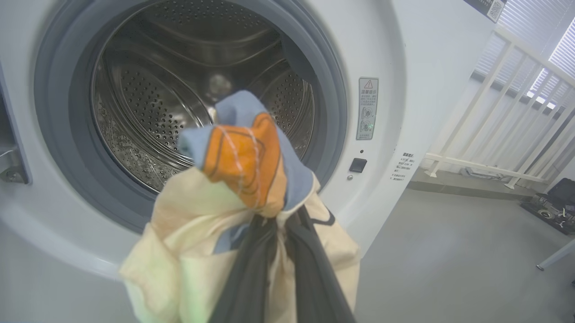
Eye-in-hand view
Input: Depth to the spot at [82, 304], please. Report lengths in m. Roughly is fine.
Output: Approx. 0.33 m.
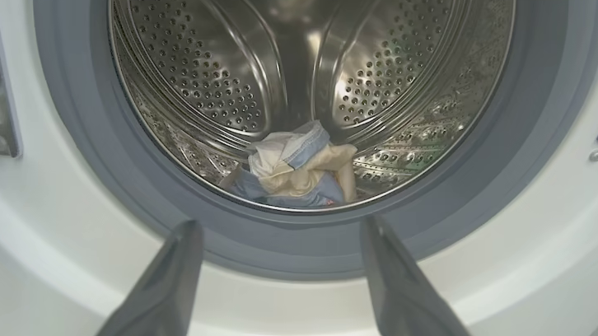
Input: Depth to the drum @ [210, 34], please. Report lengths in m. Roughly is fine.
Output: Approx. 0.59 m.
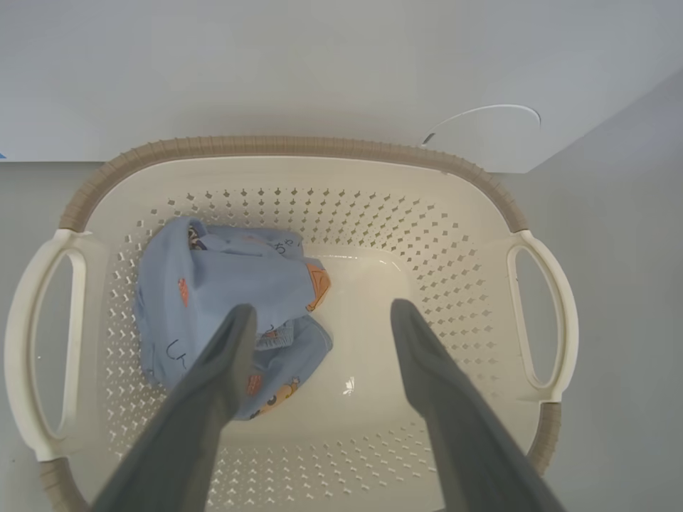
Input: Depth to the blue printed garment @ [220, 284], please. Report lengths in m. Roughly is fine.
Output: Approx. 0.22 m.
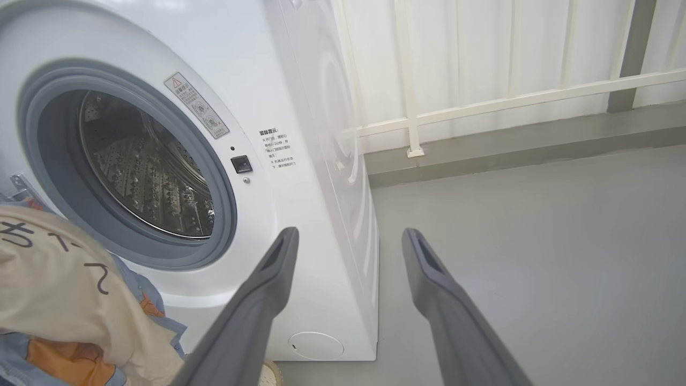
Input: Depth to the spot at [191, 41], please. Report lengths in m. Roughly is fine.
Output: Approx. 0.25 m.
